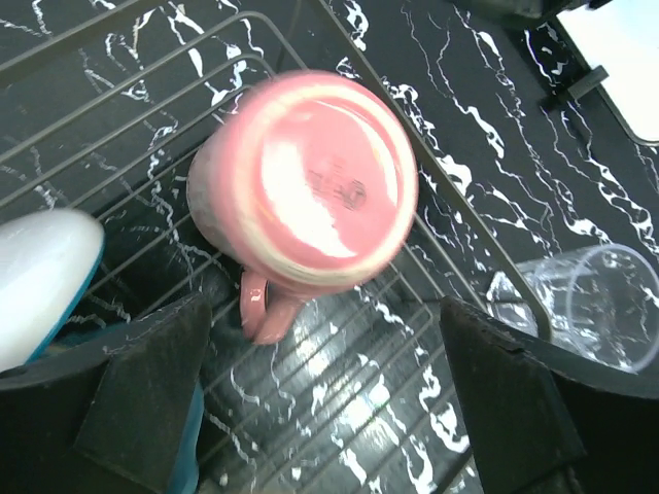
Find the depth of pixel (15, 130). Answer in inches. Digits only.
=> 9.8
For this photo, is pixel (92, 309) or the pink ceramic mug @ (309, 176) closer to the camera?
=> pink ceramic mug @ (309, 176)
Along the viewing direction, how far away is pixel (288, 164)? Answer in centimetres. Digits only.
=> 14.3
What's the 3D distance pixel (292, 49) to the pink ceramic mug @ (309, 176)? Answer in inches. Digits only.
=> 8.0
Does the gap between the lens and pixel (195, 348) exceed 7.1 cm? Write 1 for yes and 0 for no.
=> 1
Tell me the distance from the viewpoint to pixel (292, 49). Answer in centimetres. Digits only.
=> 30.3
